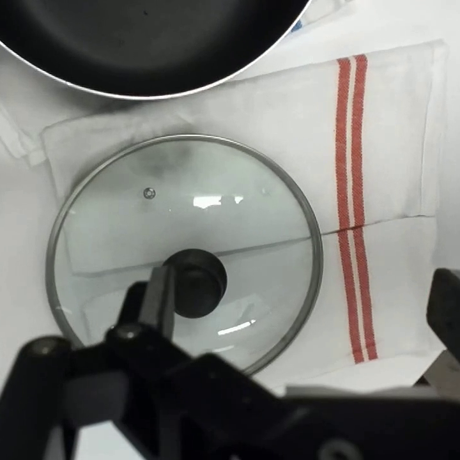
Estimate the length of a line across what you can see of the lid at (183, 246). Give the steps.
Physical size ≈ 24.3 cm
Endpoints: (54, 226), (321, 269)
Size in pixels = sqrt((321 - 54)^2 + (269 - 226)^2) = 270 px
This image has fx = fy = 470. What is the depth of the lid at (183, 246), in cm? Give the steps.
Distance from the camera = focal length * physical size / size in pixels = 470 * 24.3 / 270 = 42.3 cm
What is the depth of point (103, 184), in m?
0.403
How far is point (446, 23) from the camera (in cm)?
41.6
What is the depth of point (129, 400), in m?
0.117
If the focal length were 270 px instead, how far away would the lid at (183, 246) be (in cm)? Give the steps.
Distance from the camera = focal length * physical size / size in pixels = 270 * 24.3 / 270 = 24.3 cm
